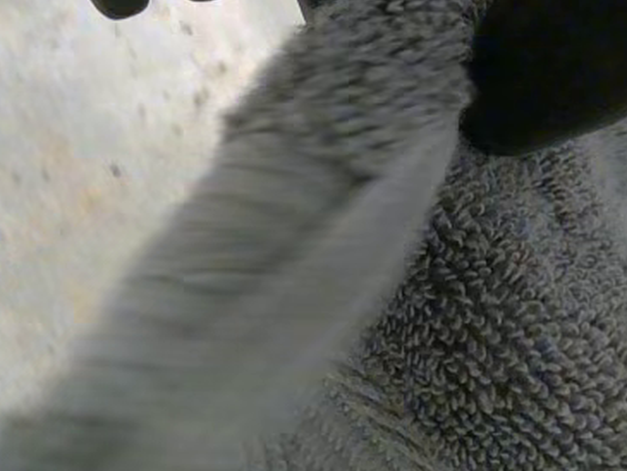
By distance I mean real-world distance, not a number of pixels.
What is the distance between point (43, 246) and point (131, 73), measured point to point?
Somewhere around 7.4 inches.

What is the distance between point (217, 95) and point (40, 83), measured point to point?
Somewhere around 6.7 inches.

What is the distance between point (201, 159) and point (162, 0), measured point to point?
Somewhere around 7.5 inches.

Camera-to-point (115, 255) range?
24.2 inches, roughly.

